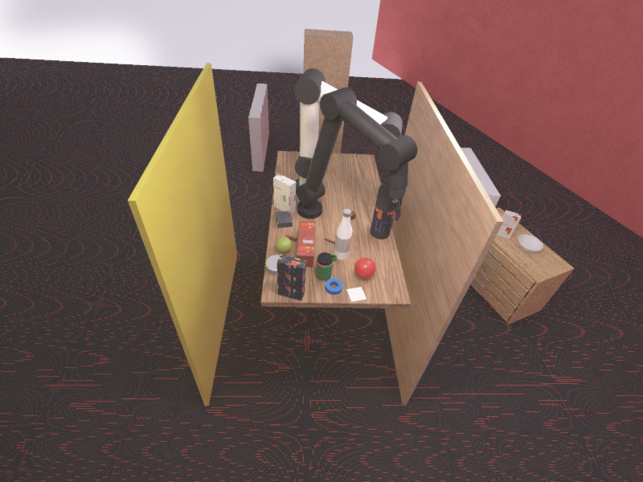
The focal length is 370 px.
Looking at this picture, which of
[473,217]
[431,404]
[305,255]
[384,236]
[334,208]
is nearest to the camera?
[473,217]

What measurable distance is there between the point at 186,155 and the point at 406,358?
4.730 ft

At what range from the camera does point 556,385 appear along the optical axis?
6.937 ft

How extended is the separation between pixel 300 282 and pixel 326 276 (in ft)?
0.513

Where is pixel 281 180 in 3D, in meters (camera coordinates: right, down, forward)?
(-0.173, -0.264, 1.606)

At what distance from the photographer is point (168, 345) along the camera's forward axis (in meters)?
2.144

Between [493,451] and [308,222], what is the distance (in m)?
1.477

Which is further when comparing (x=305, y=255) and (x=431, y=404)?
(x=431, y=404)

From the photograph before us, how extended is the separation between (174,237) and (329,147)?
0.659m

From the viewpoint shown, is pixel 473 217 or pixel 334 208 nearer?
pixel 473 217

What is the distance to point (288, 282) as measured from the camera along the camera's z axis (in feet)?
4.236

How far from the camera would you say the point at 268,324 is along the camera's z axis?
7.494 ft

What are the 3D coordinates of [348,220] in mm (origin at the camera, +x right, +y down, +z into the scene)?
(101, -77, 1383)

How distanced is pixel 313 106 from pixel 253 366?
1.428 meters

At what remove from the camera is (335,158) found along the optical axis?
207.4cm

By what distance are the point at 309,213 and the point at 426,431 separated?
127.0 centimetres

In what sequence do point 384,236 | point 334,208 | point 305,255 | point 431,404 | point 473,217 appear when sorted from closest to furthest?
point 473,217 < point 305,255 < point 384,236 < point 334,208 < point 431,404

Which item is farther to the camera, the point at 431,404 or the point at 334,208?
the point at 431,404

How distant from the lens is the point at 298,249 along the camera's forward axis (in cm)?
144.4

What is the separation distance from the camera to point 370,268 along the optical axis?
54.85 inches

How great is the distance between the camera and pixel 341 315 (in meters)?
2.370

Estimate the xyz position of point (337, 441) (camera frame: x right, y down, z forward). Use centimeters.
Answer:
(8.2, 99.3, 182.6)

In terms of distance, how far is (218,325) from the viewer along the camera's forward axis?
2.092 meters
